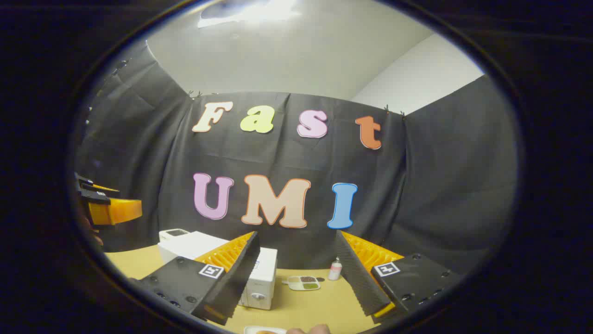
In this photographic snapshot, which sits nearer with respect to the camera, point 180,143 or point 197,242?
point 197,242

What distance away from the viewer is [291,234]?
0.745m

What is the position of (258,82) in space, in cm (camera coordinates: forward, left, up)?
(199.1, 62.8, 162.7)

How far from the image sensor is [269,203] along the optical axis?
771mm

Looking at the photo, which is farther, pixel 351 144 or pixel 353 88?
pixel 353 88

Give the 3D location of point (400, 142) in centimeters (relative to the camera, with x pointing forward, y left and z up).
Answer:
(89.7, -77.6, 23.2)

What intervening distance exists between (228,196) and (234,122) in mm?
540

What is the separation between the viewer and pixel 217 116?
2.889 feet

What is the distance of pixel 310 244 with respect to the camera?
74.2cm

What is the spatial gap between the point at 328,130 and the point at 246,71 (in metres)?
1.905

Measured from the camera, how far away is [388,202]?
81.9 centimetres

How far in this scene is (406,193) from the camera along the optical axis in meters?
0.765

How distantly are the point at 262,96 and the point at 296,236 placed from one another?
1.085 meters

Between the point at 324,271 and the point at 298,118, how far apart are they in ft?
3.679

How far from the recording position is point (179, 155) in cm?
77.6

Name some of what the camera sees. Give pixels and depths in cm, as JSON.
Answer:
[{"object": "microwave", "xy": [265, 278], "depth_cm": 31.3}, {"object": "small bottle", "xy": [335, 271], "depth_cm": 57.6}]

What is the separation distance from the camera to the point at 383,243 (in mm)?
767

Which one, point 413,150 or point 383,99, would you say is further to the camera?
point 383,99
